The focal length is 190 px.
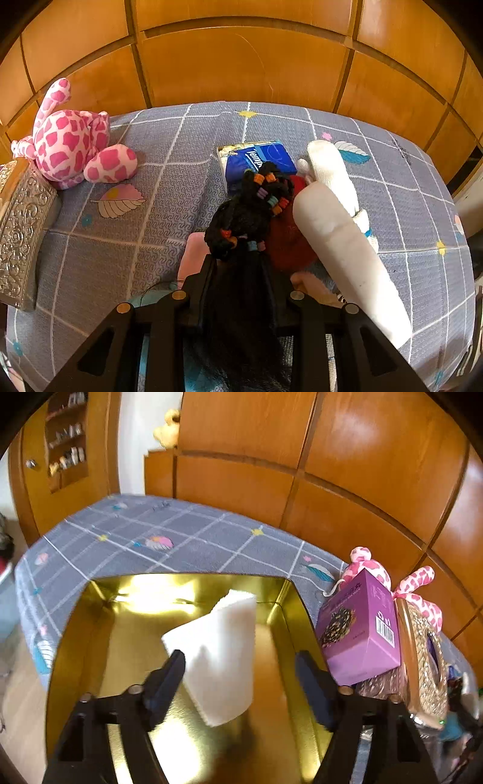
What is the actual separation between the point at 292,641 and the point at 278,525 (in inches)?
13.98

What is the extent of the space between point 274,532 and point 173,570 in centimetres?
25.8

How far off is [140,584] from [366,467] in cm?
49.5

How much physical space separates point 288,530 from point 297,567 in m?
0.175

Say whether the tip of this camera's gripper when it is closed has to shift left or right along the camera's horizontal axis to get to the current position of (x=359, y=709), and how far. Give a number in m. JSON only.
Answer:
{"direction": "right", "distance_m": 0.050}

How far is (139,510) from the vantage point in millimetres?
447

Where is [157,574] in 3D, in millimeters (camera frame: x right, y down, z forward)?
(-103, -34, 212)

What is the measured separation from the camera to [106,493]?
1.186m

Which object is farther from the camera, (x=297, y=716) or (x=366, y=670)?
(x=297, y=716)

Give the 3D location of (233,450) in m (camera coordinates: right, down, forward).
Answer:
(-0.018, -0.399, 0.366)

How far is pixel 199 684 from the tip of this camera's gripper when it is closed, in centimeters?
4.7

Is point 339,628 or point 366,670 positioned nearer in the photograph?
point 366,670

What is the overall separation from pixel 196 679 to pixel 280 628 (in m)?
0.141

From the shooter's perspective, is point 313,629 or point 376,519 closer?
point 313,629

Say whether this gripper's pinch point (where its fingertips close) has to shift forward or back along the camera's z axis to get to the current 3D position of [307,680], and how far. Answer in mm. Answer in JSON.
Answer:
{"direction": "back", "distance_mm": 44}

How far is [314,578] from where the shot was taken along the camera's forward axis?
32.4 centimetres

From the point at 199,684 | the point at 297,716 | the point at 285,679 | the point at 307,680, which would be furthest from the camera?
the point at 285,679

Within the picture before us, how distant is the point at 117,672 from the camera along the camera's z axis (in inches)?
6.77

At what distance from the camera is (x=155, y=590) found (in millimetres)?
229

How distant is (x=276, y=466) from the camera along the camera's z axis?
35.7cm

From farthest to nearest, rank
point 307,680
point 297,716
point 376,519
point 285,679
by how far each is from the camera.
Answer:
point 376,519 > point 285,679 > point 297,716 > point 307,680

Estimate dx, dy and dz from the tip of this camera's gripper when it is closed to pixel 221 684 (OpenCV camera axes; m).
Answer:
(-0.016, 0.037, 0.017)

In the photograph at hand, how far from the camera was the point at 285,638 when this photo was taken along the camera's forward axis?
23.2cm

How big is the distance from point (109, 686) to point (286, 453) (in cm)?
54.3

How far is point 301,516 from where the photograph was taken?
41.8 centimetres

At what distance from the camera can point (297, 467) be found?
0.337 m

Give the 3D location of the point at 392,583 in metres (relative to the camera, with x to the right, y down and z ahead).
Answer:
(0.428, -0.053, 0.389)
